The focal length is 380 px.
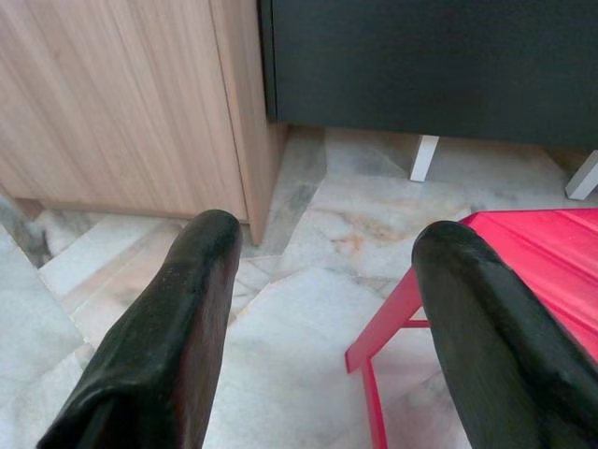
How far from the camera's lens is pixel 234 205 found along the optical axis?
2.553 feet

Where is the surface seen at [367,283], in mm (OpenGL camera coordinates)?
(142, -127, -816)

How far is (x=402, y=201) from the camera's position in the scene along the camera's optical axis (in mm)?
968

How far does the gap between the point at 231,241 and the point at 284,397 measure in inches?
25.71

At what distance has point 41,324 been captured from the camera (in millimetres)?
758

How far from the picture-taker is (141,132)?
2.148ft

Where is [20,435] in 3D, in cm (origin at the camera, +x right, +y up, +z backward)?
(-47.1, -35.3, -63.7)

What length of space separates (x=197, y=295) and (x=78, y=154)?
2.568 feet

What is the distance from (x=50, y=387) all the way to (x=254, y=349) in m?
0.369

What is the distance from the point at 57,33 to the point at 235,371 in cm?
60.9

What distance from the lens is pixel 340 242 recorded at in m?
0.885

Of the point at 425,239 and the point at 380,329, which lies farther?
the point at 380,329

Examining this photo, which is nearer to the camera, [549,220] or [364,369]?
[549,220]

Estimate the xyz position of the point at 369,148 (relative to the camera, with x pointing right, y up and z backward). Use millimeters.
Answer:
(195, 219, -1092)

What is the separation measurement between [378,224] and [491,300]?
0.865m

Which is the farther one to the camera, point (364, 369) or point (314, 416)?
point (314, 416)

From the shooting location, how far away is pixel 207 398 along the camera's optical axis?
73mm

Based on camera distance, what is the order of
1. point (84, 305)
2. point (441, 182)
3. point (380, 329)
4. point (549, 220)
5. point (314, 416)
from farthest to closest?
point (441, 182)
point (84, 305)
point (314, 416)
point (380, 329)
point (549, 220)

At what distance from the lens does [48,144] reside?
707 millimetres

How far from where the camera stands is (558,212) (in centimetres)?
36.7

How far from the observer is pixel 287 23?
641 millimetres

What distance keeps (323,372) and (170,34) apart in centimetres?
60.3

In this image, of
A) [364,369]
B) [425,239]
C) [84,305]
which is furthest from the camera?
[84,305]
